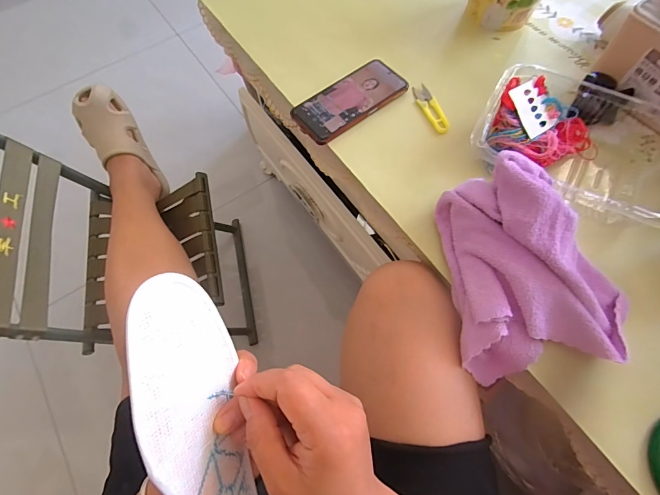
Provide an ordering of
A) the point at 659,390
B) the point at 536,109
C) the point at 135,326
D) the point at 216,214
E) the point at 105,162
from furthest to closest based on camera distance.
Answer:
the point at 216,214, the point at 105,162, the point at 536,109, the point at 659,390, the point at 135,326

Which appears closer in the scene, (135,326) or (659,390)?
(135,326)

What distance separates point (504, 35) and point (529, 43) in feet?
0.135

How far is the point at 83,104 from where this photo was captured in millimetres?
706

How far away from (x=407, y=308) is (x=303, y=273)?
2.941ft

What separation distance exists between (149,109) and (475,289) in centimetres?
125.4

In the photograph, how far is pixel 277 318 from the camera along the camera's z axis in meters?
1.185

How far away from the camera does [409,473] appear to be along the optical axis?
1.129 feet

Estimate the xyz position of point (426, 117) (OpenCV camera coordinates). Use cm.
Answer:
(13.6, -18.3, 50.1)

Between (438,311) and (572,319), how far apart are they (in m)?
0.124

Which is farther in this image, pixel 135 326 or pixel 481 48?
pixel 481 48

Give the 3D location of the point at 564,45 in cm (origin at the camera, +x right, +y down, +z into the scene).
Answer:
(36.5, -31.5, 55.4)

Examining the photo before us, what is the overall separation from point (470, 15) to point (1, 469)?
1885 millimetres

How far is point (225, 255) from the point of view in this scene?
118.3 centimetres

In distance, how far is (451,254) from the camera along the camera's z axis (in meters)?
0.397

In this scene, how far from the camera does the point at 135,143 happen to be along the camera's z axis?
29.80 inches

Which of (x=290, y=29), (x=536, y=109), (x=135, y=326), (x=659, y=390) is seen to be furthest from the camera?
(x=290, y=29)

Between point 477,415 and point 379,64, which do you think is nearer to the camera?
point 477,415

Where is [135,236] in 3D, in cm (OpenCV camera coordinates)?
(-35.8, -2.0, 65.4)

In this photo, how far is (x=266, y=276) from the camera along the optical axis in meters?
1.224

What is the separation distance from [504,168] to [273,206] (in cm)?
93.2

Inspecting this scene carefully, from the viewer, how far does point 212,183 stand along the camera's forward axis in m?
1.139

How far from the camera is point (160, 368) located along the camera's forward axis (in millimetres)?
207
